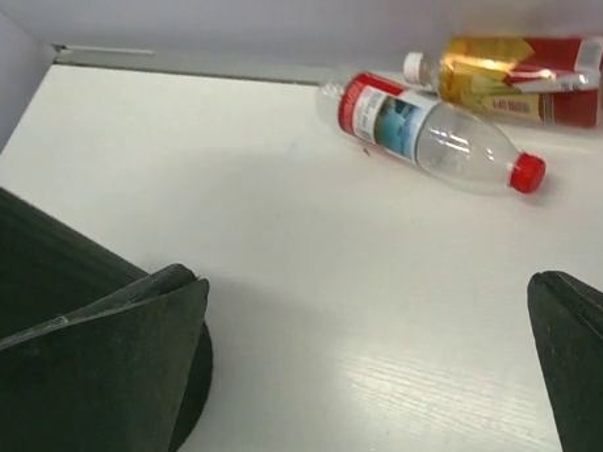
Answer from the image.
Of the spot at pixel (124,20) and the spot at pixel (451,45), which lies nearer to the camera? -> The spot at pixel (451,45) is nearer.
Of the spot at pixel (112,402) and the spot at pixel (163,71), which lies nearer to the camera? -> The spot at pixel (112,402) is nearer.
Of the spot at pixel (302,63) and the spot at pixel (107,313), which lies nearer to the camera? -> The spot at pixel (107,313) is nearer.
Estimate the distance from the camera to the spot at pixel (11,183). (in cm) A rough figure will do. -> Its depth is about 78 centimetres.
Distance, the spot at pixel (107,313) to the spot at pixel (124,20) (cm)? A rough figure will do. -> Roughly 70 centimetres in a straight line.
